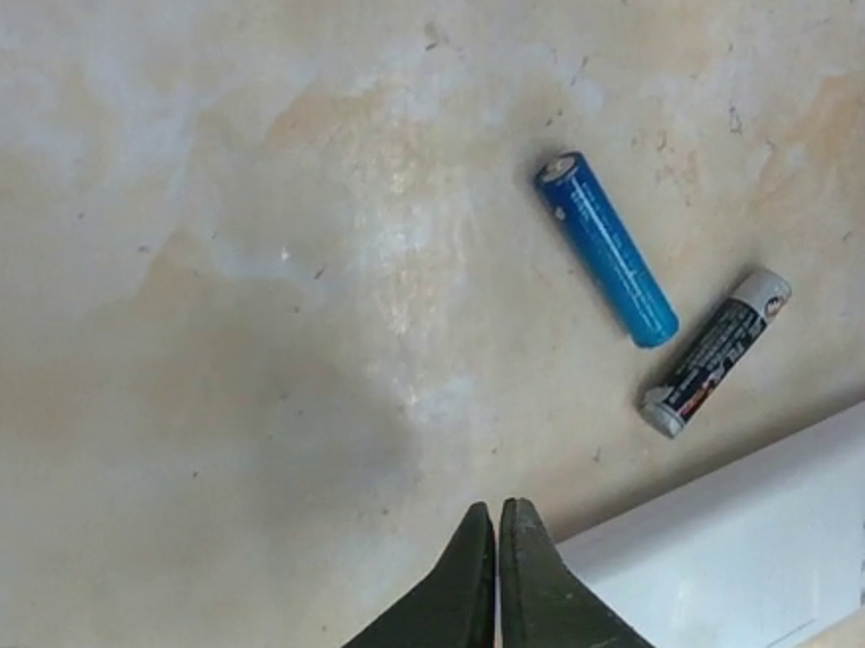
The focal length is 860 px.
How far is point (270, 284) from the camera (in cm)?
14.1
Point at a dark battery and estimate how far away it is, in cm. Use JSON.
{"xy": [737, 325], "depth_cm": 18.3}
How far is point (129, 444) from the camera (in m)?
0.139
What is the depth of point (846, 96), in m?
0.188
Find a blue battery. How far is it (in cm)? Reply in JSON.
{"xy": [567, 183], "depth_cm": 15.2}
